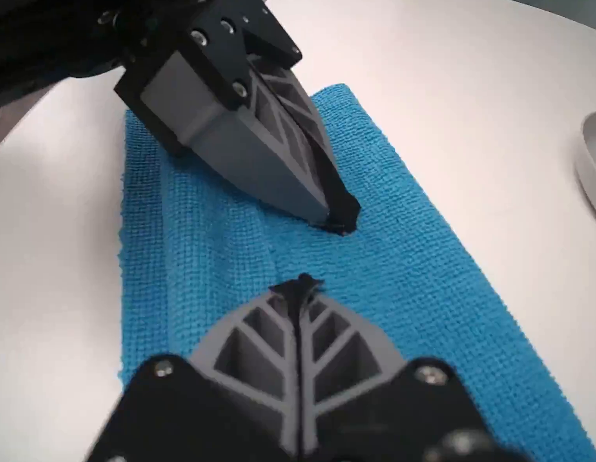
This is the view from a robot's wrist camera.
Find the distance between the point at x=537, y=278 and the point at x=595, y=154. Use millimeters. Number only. 129
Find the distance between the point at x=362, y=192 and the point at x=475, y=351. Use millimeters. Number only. 74
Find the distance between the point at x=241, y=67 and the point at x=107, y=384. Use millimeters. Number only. 97
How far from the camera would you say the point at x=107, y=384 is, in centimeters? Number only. 10.3
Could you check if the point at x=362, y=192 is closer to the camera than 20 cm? yes
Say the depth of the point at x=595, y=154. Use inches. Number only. 8.5
